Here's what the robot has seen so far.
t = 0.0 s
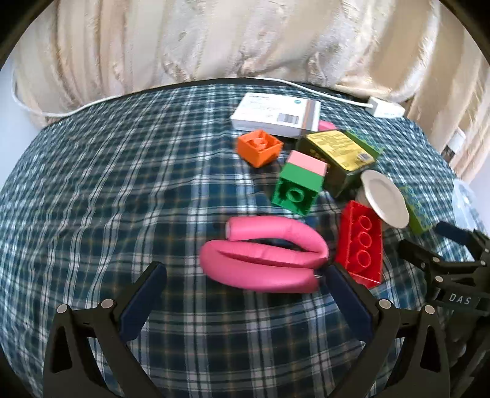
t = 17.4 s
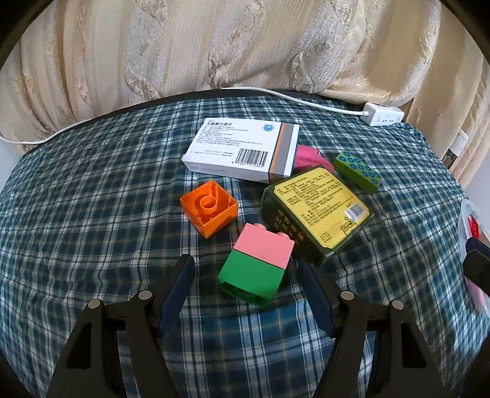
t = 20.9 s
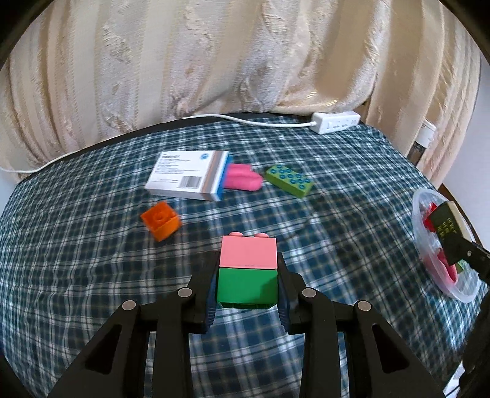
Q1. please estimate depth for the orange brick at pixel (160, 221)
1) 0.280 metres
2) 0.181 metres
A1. 2

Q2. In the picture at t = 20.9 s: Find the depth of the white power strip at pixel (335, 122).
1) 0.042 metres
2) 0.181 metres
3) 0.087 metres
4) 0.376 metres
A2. 4

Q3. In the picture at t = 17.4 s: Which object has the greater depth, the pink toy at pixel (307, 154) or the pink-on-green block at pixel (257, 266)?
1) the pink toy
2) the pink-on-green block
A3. 1

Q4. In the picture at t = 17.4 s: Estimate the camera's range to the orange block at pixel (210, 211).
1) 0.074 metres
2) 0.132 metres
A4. 2

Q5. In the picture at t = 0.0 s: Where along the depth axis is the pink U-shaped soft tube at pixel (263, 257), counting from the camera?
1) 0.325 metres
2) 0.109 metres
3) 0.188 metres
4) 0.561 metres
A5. 2

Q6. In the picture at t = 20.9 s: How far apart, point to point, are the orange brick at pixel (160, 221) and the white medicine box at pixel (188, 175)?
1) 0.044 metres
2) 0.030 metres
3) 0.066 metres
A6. 3

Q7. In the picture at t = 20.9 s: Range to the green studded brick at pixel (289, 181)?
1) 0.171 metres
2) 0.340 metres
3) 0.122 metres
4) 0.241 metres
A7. 4

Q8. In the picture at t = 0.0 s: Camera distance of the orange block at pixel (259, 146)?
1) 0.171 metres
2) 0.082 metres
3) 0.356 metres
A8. 1

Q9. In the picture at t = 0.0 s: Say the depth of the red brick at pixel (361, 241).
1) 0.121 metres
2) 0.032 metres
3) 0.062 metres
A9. 1

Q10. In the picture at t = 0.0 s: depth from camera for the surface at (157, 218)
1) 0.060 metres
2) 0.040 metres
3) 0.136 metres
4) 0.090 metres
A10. 3

